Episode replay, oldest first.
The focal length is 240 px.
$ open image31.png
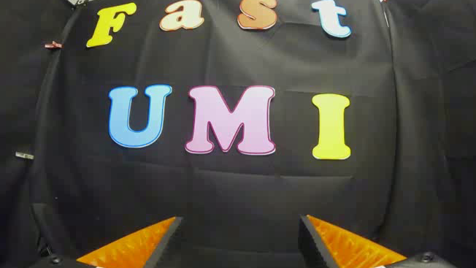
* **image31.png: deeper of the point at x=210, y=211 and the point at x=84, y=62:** the point at x=84, y=62
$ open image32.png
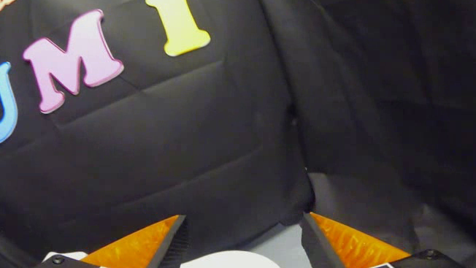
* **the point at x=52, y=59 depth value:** 0.650 m
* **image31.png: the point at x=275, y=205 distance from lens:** 0.921 m
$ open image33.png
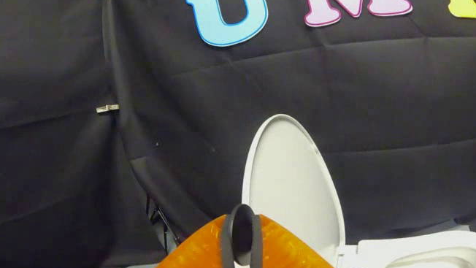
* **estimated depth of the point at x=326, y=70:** 0.693 m
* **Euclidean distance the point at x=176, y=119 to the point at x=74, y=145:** 0.501 m
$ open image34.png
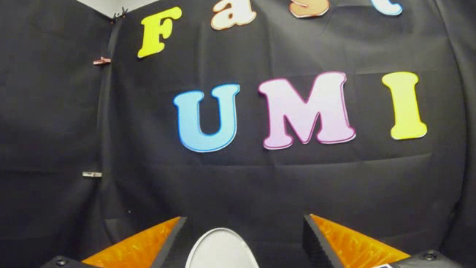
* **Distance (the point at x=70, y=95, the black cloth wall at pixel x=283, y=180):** 1.161 m
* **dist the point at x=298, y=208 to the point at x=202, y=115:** 0.615 m
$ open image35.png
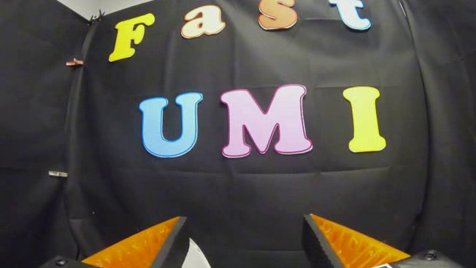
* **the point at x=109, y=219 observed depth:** 1.062 m
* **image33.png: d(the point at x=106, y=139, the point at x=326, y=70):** 1.008 m
